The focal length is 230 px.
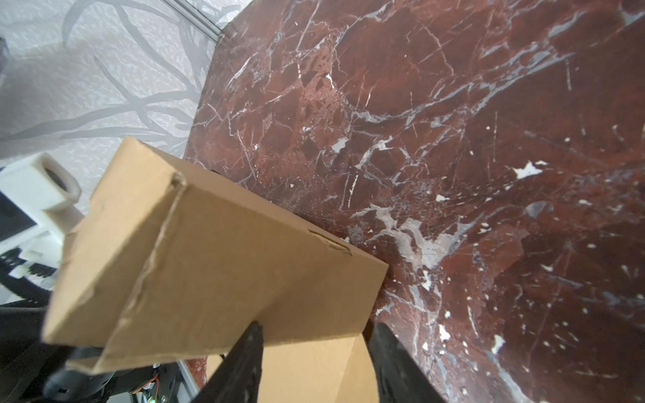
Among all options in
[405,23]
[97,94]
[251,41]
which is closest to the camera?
[405,23]

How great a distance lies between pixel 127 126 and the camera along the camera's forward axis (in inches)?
23.63

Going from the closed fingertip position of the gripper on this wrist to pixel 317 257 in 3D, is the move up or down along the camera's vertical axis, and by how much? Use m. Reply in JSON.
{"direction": "up", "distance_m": 0.025}

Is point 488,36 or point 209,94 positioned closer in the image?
point 488,36

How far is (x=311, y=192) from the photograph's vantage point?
0.26 metres

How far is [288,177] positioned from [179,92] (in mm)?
597

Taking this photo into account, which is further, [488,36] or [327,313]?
[488,36]

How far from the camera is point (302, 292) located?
0.11 meters

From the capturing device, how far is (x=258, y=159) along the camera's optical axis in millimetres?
358

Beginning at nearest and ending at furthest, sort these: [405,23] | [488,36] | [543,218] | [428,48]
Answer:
[543,218] < [488,36] < [428,48] < [405,23]

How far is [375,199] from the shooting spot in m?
0.21

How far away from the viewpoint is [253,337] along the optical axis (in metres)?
0.08

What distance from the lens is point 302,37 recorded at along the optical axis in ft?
1.16

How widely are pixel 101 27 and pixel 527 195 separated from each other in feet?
2.82

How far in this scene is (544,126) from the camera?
14.2cm

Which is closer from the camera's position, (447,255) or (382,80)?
(447,255)

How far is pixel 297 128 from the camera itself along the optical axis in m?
0.31

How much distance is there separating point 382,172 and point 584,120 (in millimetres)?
123

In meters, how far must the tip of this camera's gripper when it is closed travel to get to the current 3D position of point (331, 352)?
0.12

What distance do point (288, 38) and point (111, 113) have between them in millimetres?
514

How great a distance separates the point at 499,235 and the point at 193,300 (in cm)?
17.2

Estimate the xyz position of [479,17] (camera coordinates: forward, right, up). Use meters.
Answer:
(0.183, 0.133, 0.140)

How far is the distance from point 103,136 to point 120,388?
53.0 cm

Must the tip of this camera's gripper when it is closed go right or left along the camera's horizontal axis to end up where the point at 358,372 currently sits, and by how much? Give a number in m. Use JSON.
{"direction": "right", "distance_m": 0.033}

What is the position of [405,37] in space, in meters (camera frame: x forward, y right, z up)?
(0.225, 0.090, 0.154)

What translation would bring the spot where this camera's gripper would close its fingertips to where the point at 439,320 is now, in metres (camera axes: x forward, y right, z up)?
(0.059, 0.084, -0.024)

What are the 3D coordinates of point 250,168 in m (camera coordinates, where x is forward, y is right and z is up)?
(0.367, -0.104, 0.053)
